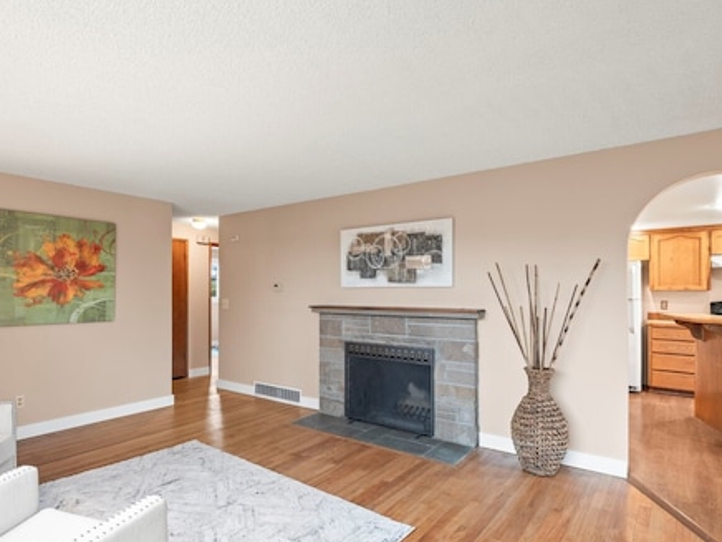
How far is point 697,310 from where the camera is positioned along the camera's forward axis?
254 inches

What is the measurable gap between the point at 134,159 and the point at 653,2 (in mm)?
3314

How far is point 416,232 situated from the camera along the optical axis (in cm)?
435

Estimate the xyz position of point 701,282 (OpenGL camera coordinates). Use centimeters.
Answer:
(443, -16, -630)

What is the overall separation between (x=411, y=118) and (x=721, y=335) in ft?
12.7

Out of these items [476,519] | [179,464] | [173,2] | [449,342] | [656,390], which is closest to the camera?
[173,2]

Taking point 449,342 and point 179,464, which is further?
point 449,342

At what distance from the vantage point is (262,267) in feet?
18.1

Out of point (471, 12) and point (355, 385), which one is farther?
point (355, 385)

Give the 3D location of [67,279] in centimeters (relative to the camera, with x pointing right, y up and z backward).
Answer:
(-289, -8, -406)

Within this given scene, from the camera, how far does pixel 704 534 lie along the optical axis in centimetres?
257

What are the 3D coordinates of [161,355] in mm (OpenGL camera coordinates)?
(-2343, -988, -4918)

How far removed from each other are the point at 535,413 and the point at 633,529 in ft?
2.96

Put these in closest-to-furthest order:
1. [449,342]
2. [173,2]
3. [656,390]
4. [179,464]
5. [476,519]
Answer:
[173,2]
[476,519]
[179,464]
[449,342]
[656,390]

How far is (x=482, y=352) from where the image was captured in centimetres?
396

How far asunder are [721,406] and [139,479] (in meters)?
5.12

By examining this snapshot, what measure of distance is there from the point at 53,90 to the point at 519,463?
395 cm

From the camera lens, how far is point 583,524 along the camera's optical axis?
8.72ft

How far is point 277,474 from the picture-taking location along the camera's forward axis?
10.3 ft

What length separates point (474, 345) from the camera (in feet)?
13.0

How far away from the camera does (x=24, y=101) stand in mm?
2295

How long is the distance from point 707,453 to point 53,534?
4.61m
